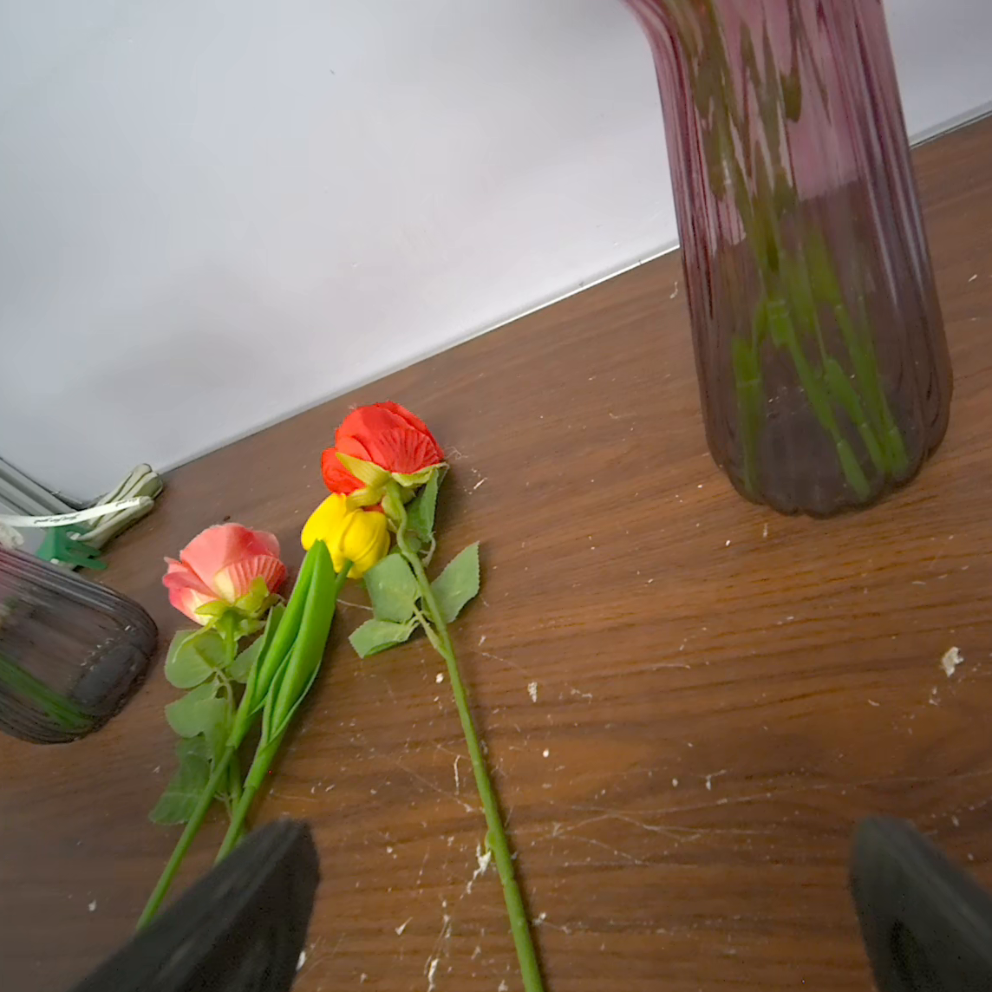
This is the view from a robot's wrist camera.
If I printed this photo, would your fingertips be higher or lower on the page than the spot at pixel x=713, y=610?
lower
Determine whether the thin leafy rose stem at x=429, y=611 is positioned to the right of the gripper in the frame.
no
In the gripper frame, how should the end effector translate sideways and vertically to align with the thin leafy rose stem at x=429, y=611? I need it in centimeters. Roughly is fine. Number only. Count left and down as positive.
(+7, +10)
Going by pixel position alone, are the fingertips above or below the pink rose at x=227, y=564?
below
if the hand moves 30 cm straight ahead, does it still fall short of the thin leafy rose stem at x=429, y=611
no
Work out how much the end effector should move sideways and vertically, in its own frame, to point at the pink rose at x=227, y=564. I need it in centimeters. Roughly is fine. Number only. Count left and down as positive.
(+22, +11)
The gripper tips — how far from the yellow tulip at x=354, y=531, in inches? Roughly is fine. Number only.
12
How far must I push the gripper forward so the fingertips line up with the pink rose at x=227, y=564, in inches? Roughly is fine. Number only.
11
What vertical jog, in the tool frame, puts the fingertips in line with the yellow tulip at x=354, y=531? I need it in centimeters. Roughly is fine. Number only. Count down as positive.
+8
